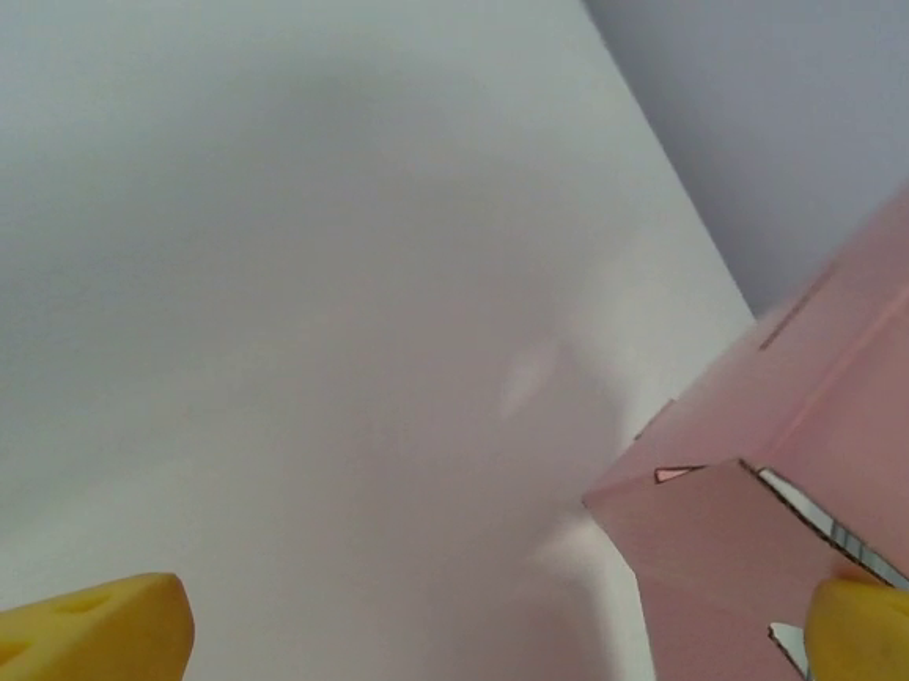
### need to line up on the paper box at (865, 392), how much each way
Measure in cm.
Roughly 6.0 centimetres right and 2.4 centimetres up.

### How far forward, along the gripper's axis, is the paper box from the tips of the jaws? Measure in cm.
Close to 2.5 centimetres.

